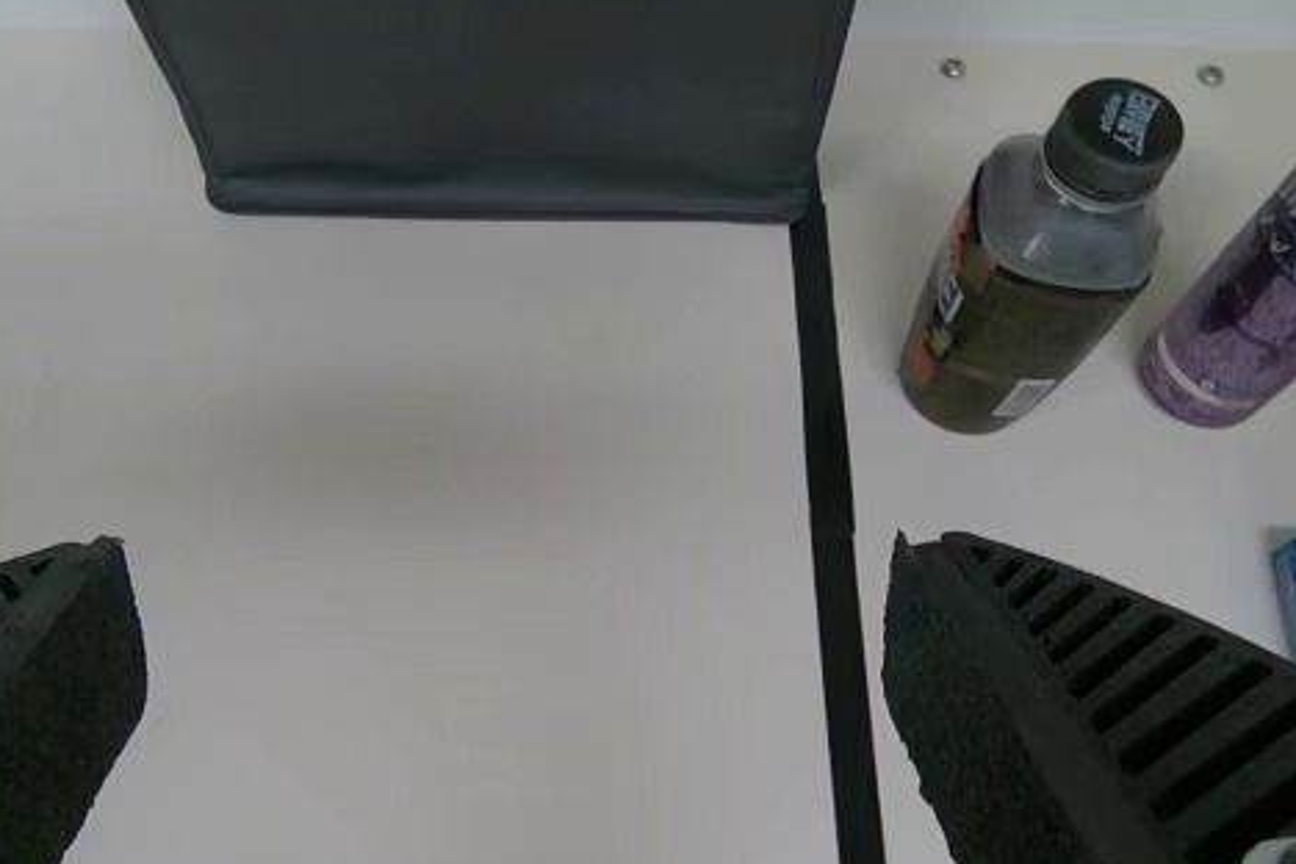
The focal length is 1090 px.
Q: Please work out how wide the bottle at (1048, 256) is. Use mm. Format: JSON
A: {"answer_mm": 68}
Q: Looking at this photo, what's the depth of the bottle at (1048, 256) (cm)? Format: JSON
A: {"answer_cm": 38.4}
